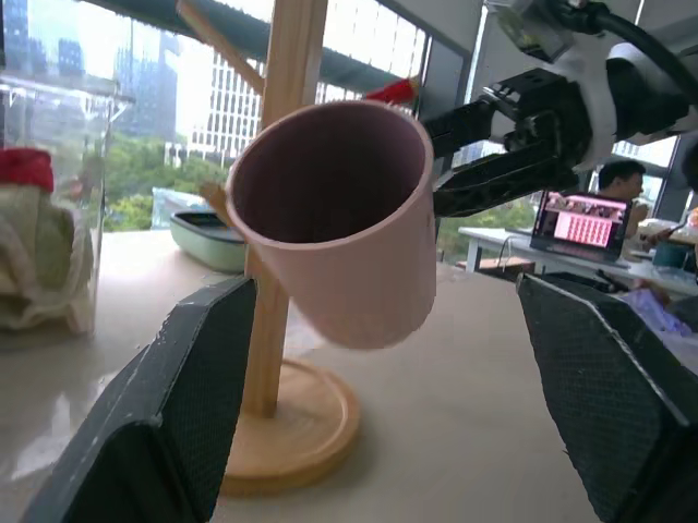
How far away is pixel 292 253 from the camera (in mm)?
121

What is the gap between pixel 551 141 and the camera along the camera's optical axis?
0.23m

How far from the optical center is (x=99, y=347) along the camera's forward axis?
12.24 inches

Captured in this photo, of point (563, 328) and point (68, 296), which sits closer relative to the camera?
point (563, 328)

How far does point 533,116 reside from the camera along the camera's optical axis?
23.3 cm

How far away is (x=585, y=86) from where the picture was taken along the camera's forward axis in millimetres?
232

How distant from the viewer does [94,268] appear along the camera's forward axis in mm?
303

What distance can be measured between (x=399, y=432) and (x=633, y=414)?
0.764 feet

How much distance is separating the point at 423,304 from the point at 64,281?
0.24 m

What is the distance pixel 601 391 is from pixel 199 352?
64mm

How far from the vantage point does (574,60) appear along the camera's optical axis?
23.2 cm

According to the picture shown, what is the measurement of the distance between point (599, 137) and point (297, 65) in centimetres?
16.8

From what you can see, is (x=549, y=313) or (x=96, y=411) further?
(x=549, y=313)

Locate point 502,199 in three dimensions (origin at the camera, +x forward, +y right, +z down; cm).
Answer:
(22.7, 8.0, -3.4)

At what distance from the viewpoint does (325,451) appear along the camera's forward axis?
232mm

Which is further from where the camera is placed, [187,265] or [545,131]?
[187,265]

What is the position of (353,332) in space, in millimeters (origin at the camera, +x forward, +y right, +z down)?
(170, 2, 27)

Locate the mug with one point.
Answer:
(337, 217)
